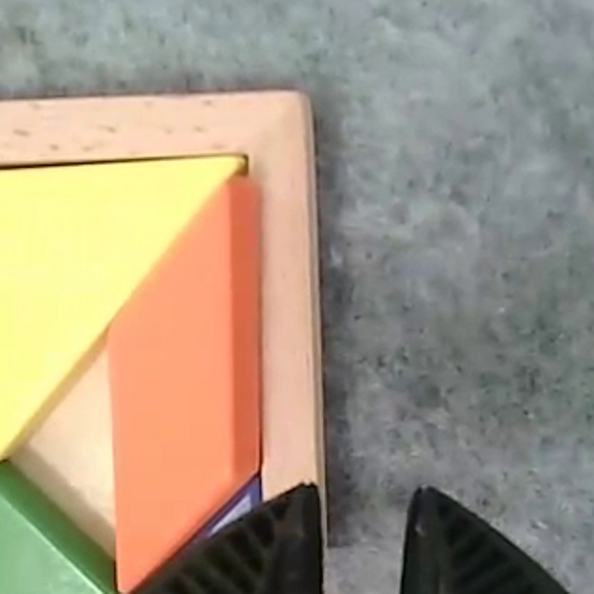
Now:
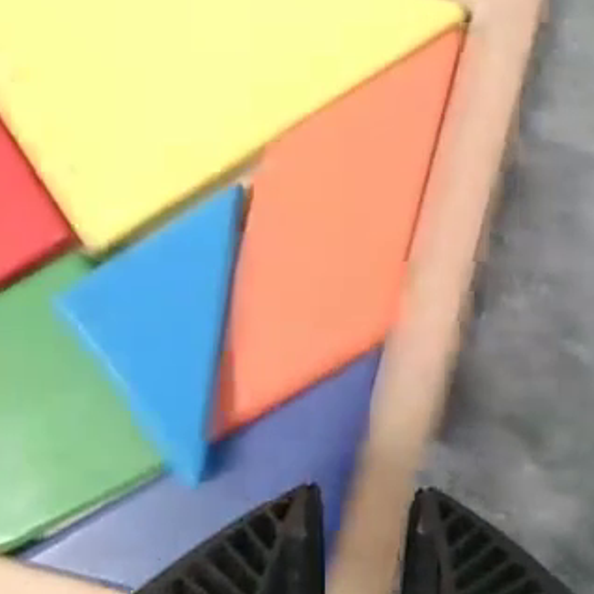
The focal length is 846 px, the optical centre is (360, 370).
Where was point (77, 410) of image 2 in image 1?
[19, 591]
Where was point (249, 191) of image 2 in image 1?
[104, 366]
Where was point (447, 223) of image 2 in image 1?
[282, 344]
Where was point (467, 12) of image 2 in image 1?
[243, 155]
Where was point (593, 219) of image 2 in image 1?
[420, 293]
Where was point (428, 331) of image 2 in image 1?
[295, 442]
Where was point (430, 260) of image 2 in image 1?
[277, 380]
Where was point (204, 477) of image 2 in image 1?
out of view
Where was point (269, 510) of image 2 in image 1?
on the gripper
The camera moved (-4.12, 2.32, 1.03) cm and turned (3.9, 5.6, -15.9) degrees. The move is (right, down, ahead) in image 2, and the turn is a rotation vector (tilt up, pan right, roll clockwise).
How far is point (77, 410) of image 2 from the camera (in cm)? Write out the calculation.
In image 1: (19, 591)
Lens distortion: small
Corrected for the turn = (19, 591) rotated by (-3.9, -5.6, 15.9) degrees = (-147, 544)
Parallax in x = -147 - 77 = -224 px
Pixels from centre = -147 - 360 = -507 px
Depth = (focal length * move right - pixels from centre * move ahead) / parallax = (846 * (-4.12) - (-507) * 1.03) / (-224) = (-3485.52 - (-522.21)) / (-224) = -2963.31 / (-224) = 13.2 cm
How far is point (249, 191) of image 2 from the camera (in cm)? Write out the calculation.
In image 1: (104, 366)
Lens distortion: small
Corrected for the turn = (104, 366) rotated by (-3.9, -5.6, 15.9) degrees = (15, 340)
Parallax in x = 15 - 249 = -234 px
Pixels from centre = 15 - 360 = -345 px
Depth = (focal length * move right - pixels from centre * move ahead) / parallax = (846 * (-4.12) - (-345) * 1.03) / (-234) = (-3485.52 - (-355.35)) / (-234) = -3130.17 / (-234) = 13.4 cm
